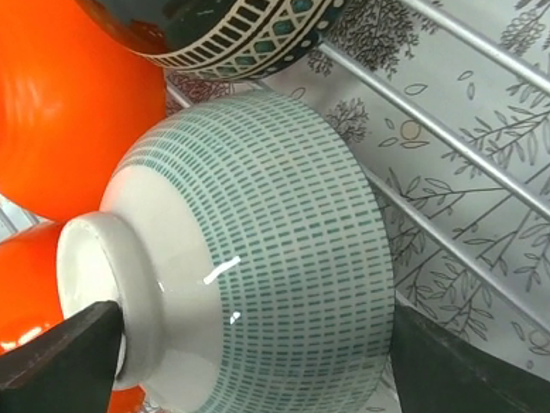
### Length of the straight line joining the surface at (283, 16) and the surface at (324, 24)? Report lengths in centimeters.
1.6 cm

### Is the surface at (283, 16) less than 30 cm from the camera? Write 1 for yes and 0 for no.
1

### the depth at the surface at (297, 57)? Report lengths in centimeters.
17.0 cm

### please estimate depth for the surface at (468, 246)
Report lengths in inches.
7.6 in

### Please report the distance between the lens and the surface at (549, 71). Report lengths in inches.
6.7 in

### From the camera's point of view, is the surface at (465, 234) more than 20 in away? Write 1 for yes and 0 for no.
0

